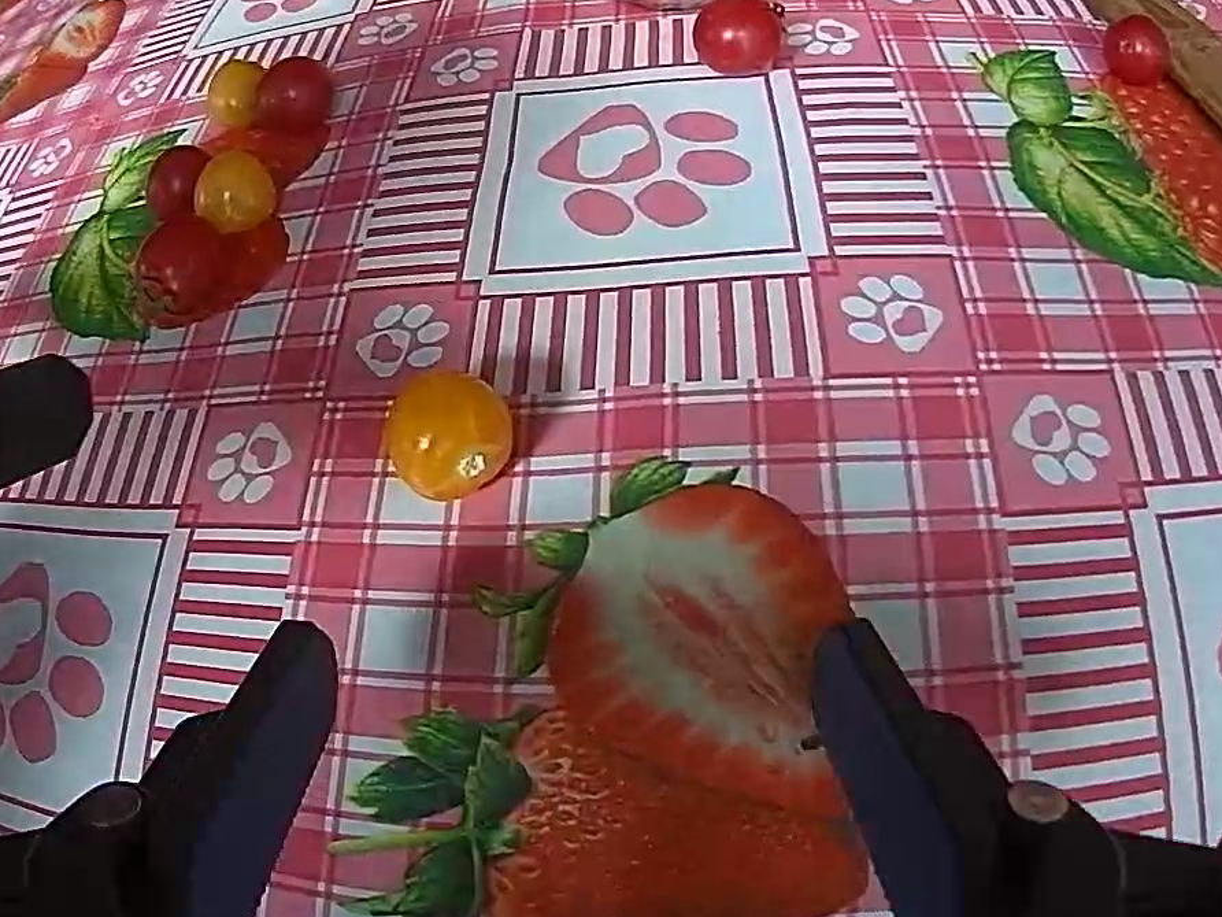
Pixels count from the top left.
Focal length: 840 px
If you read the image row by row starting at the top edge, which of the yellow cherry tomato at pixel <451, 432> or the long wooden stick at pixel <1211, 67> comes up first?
the long wooden stick
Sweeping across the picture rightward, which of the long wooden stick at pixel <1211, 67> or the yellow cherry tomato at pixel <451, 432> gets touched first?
the yellow cherry tomato
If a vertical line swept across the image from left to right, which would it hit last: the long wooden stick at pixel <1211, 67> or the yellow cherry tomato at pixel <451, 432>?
the long wooden stick
